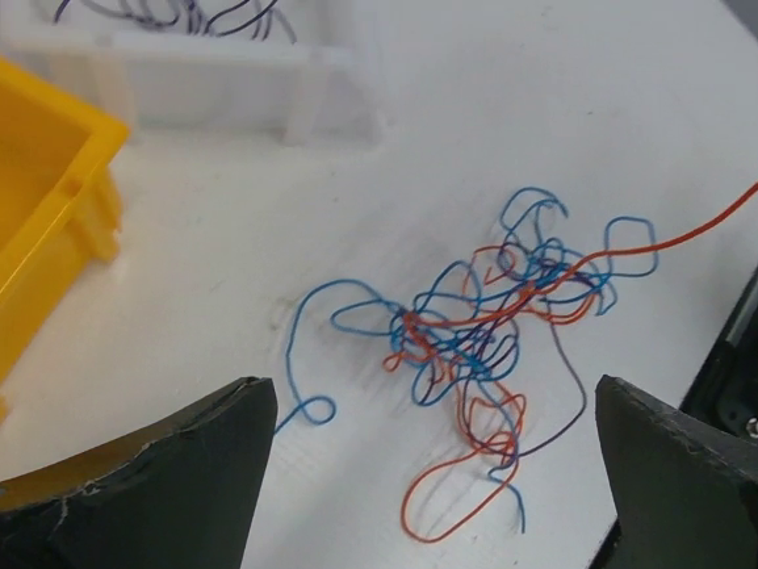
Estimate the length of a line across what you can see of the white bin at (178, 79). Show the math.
True size ≈ 14.6 cm
Edges: (49, 72), (380, 72)
Apparent size = 380 − 49 = 331 px
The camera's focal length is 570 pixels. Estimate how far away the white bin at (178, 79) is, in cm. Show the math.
Distance from the camera = focal length × true size ÷ apparent size = 570 × 14.6 ÷ 331 = 25.1 cm
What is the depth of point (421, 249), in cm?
35.0
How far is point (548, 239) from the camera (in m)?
0.386
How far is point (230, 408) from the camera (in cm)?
11.9
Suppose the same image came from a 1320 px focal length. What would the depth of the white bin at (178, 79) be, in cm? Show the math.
Distance from the camera = focal length × true size ÷ apparent size = 1320 × 14.6 ÷ 331 = 58.2 cm
